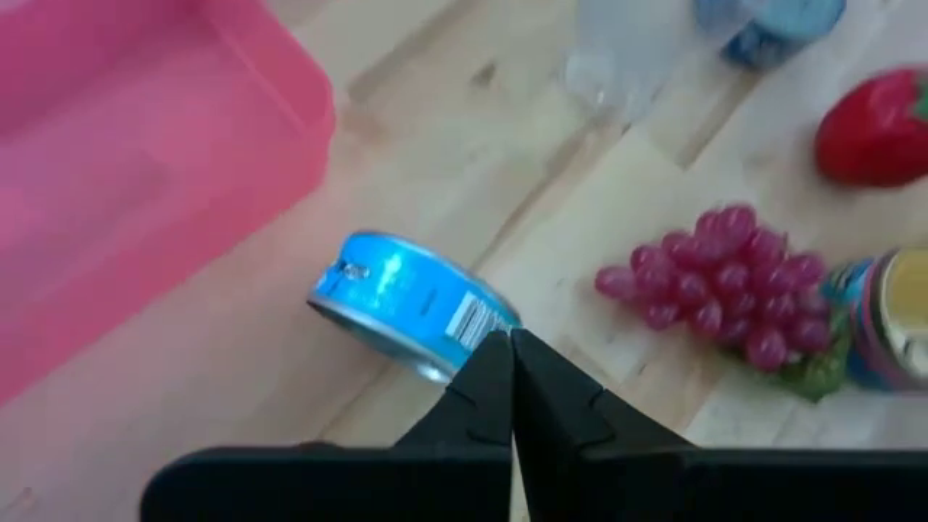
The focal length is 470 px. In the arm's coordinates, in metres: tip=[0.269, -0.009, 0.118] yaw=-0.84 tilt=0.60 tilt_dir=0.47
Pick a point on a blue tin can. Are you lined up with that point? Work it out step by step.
Blue tin can: pixel (411, 302)
Where the gripper would land if lowered vertically: (443, 361)
Gap right in the image ≈ -0.021 m
Gap up in the image ≈ 0.017 m
Image right, in the arm's axes = (cos(yaw), sin(yaw)) = (cos(-0.84), sin(-0.84)) = (0.667, -0.745)
Image up, in the arm's axes = (-sin(yaw), cos(yaw)) = (0.745, 0.667)
Move = gap right × image right + gap up × image up = -0.021 × (0.667, -0.745) + 0.017 × (0.745, 0.667) = (-0.001, 0.027) m
Target = tip + move = (0.269, -0.009) + (-0.001, 0.027) = (0.268, 0.018) m
Distance to move = √((-0.001)² + 0.027²) = 0.027 m
Lined up (within 0.02 m)? 0.027 ≥ 0.02, so no
